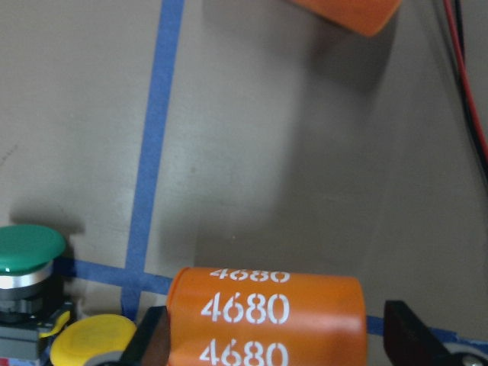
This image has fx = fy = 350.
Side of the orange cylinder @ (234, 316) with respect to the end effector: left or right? Left.
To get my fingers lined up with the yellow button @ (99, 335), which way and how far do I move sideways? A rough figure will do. About 8 cm to the left, I think.
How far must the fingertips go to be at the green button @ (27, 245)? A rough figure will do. approx 11 cm
